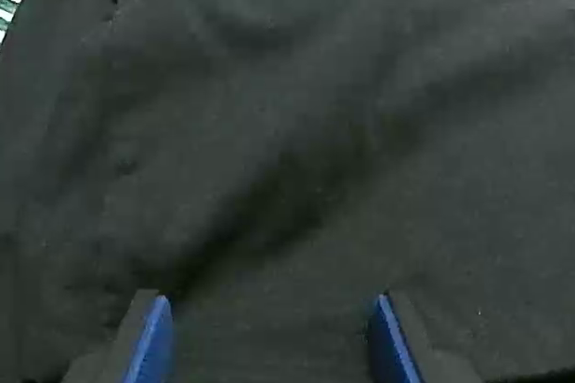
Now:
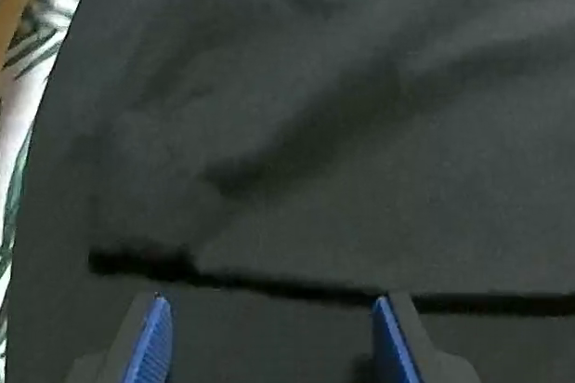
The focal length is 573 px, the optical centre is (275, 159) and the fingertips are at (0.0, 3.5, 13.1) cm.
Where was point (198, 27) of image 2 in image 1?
[119, 84]
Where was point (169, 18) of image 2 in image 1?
[85, 78]
